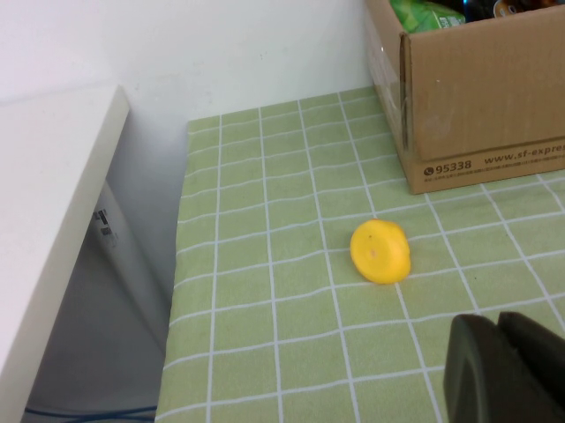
Give the depth of point x=124, y=55 relative to the camera. Give it in centimeters. Answer: about 64.7 centimeters
The yellow duck located at x=380, y=251 is how far from the camera? Give it in centimeters. Answer: about 40.9 centimeters
If you stretched a string from the white desk located at x=53, y=221 straight to point x=411, y=304, how long would it be? Give it in centimeters. Answer: about 31.2 centimeters
Report the depth value at point x=411, y=304. Give it in centimeters. Answer: about 40.1 centimeters
Would point x=183, y=260 be farther from the viewpoint than point x=89, y=381? Answer: no
Depth to the white desk located at x=53, y=221, please. Give it in centimeters. Answer: about 47.2 centimeters
Say which is nearer to the lens: point x=114, y=408 or point x=47, y=268. Answer: point x=47, y=268
Judge whether point x=97, y=389 lies more than 200 centimeters away from the camera. Answer: no
